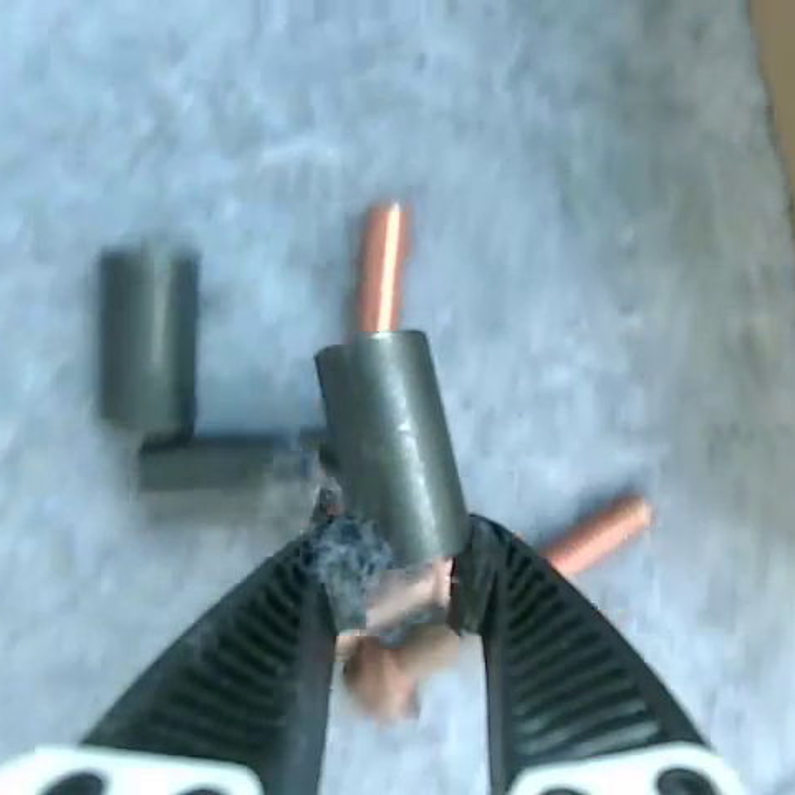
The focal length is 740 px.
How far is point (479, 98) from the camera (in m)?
0.139
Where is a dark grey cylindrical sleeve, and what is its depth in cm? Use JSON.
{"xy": [391, 444], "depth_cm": 9.7}
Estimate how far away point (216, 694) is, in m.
0.082
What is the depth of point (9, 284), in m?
0.142
